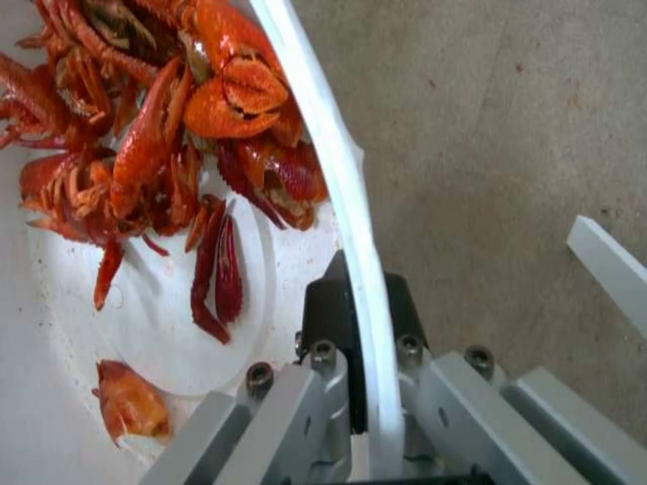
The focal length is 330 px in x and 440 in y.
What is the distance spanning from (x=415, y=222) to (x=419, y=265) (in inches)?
2.90

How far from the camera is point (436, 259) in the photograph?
2.358ft

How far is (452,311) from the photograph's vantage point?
737 mm

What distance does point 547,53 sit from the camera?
1.953 feet

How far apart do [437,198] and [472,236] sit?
0.096 m

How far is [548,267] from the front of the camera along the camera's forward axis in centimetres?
67.7

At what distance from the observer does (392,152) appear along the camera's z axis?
688mm

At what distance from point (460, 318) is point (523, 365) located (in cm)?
15.9

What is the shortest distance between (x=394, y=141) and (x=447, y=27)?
18.2cm

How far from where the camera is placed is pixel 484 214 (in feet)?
2.227

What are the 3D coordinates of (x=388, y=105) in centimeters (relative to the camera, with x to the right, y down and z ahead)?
(13.1, -20.8, 67.0)

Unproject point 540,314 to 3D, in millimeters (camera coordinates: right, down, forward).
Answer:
(465, 118, 701)

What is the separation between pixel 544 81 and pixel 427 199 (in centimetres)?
26.1

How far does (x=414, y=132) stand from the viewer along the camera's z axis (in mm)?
671

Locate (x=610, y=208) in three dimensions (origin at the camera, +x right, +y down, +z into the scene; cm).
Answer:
(55.6, -4.8, 63.5)

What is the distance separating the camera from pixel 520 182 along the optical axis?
0.652 meters

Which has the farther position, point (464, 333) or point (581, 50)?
point (464, 333)

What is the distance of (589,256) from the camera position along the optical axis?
0.578 metres

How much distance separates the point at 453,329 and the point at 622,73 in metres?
0.473
